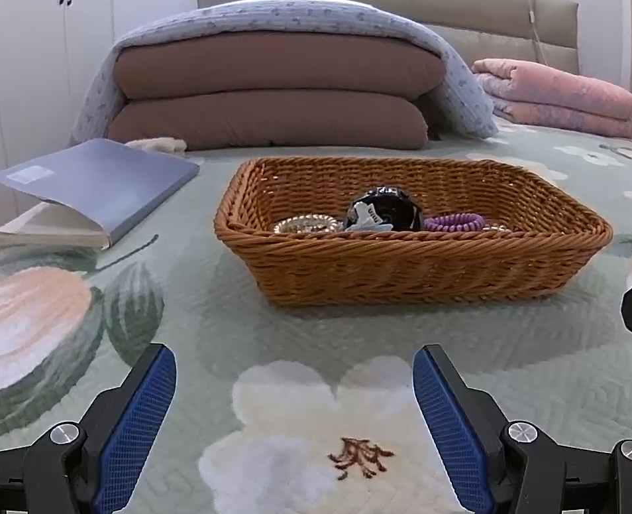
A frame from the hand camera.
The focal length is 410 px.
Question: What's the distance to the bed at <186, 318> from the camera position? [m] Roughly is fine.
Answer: Its depth is about 0.27 m.

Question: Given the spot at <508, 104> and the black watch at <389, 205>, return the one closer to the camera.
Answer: Closer: the black watch at <389, 205>

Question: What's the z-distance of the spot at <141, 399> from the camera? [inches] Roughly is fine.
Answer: Roughly 3 in.

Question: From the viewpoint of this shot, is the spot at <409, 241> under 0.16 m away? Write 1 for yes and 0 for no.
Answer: 0

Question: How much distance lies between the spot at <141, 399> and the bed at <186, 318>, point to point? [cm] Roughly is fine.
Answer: 19 cm

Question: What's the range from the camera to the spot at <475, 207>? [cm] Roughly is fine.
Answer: About 40 cm from the camera.

